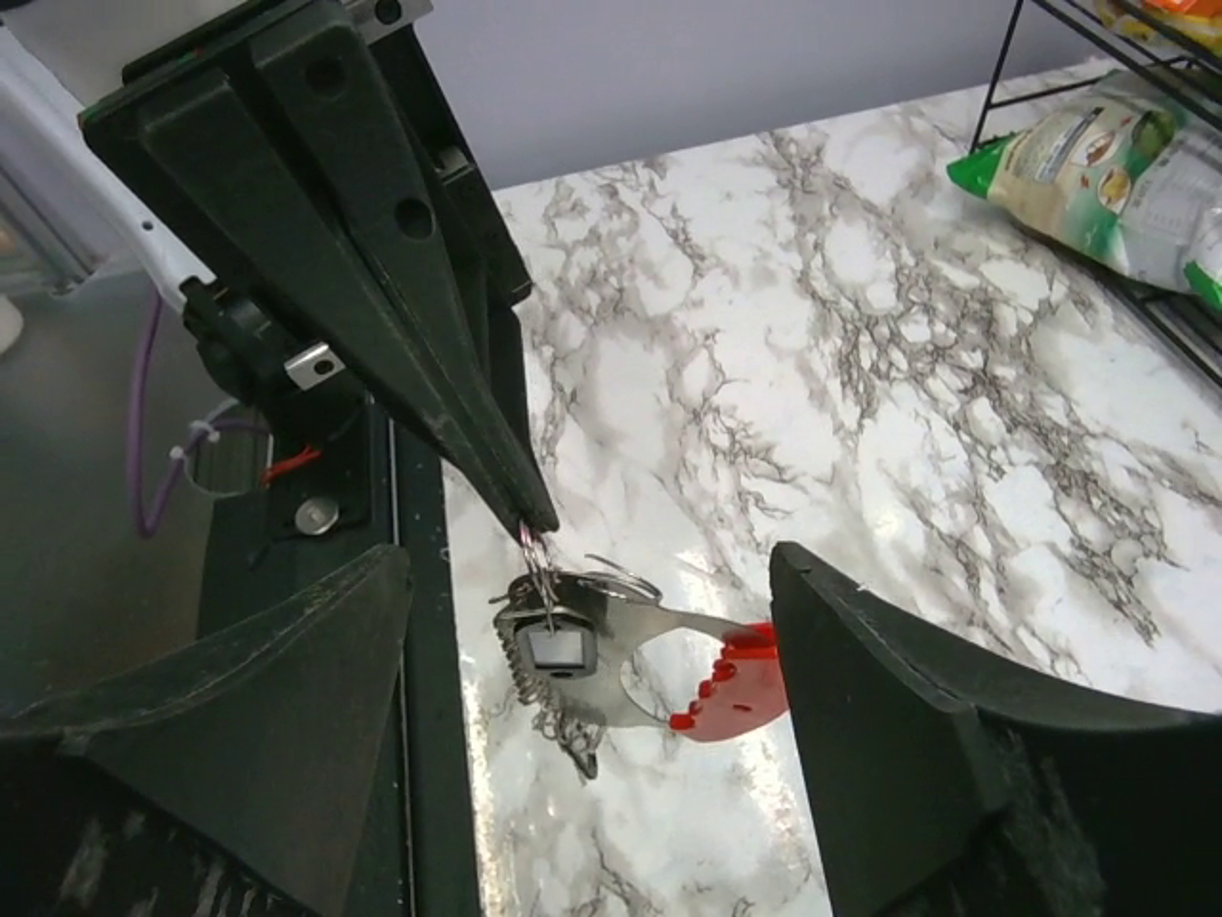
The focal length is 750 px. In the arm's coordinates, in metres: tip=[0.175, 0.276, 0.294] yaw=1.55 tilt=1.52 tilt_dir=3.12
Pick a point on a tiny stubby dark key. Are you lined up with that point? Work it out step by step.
Tiny stubby dark key: at (556, 652)
Where the gripper would land if lowered straight down: (651, 844)
Offset right in the image: about -0.014 m
Offset up in the image: about 0.006 m
Image right, in the arm's axes = (cos(yaw), sin(yaw)) = (cos(1.55), sin(1.55)) = (0.021, 1.000)
Image up, in the arm's axes = (-sin(yaw), cos(yaw)) = (-1.000, 0.021)
Move = offset right * image right + offset up * image up = -0.014 * (0.021, 1.000) + 0.006 * (-1.000, 0.021) = (-0.006, -0.014) m
New position = tip + move = (0.175, 0.276) + (-0.006, -0.014) = (0.169, 0.262) m
Distance to move = sqrt((-0.006)^2 + (-0.014)^2) = 0.015 m
Lined up (within 0.02 m)? 0.015 < 0.02, so yes
